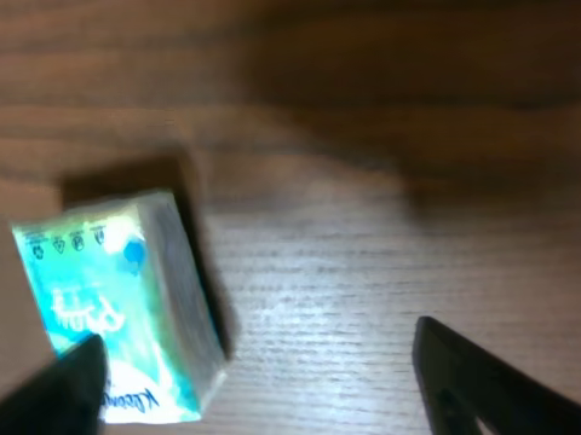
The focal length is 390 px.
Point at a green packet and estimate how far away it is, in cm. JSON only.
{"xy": [104, 254], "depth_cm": 11.6}
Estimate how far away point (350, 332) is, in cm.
13.6
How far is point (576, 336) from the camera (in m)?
0.12
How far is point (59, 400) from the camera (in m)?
0.07
